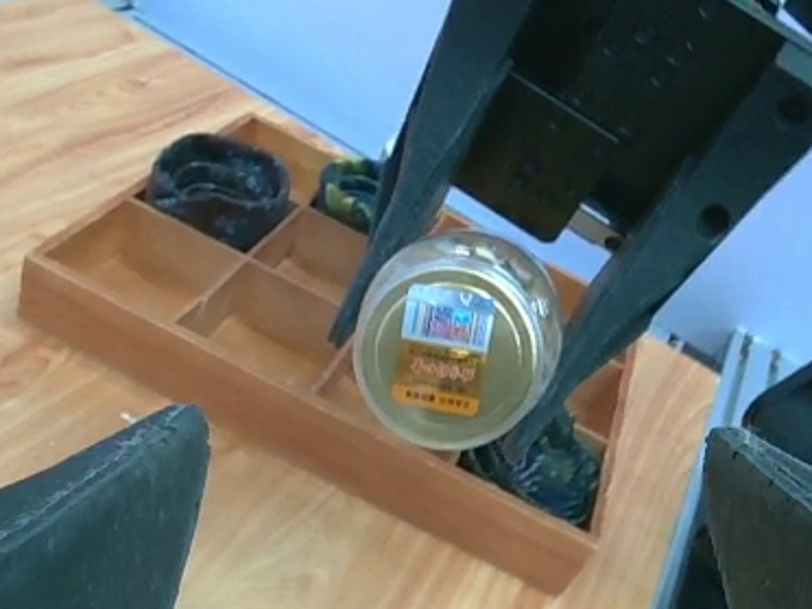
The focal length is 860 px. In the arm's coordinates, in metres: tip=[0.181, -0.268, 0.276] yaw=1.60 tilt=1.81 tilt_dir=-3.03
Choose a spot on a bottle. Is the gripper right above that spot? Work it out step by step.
Bottle: at (459, 332)
Where the gripper would land: below the image
Error right in the image: about 0.000 m
Error up in the image: about 0.031 m
Image right, in the arm's axes = (cos(yaw), sin(yaw)) = (cos(1.60), sin(1.60)) = (-0.029, 1.000)
Image up, in the arm's axes = (-sin(yaw), cos(yaw)) = (-1.000, -0.029)
Move = error right * image right + error up * image up = 0.000 * (-0.029, 1.000) + 0.031 * (-1.000, -0.029) = (-0.031, -0.001) m
Goal = tip + move = (0.181, -0.268) + (-0.031, -0.001) = (0.150, -0.269) m
Distance to move = sqrt((-0.031)^2 + (-0.001)^2) = 0.031 m
Lined up (within 0.02 m)? 0.031 >= 0.02, so no
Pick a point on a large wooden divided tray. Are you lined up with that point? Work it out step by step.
Large wooden divided tray: at (265, 376)
Where the gripper would land: below the image
Error right in the image: about -0.040 m
Error up in the image: about 0.242 m
Image right, in the arm's axes = (cos(yaw), sin(yaw)) = (cos(1.60), sin(1.60)) = (-0.029, 1.000)
Image up, in the arm's axes = (-sin(yaw), cos(yaw)) = (-1.000, -0.029)
Move = error right * image right + error up * image up = -0.040 * (-0.029, 1.000) + 0.242 * (-1.000, -0.029) = (-0.241, -0.047) m
Goal = tip + move = (0.181, -0.268) + (-0.241, -0.047) = (-0.060, -0.315) m
Distance to move = sqrt((-0.241)^2 + (-0.047)^2) = 0.246 m
Lined up (within 0.02 m)? 0.246 >= 0.02, so no
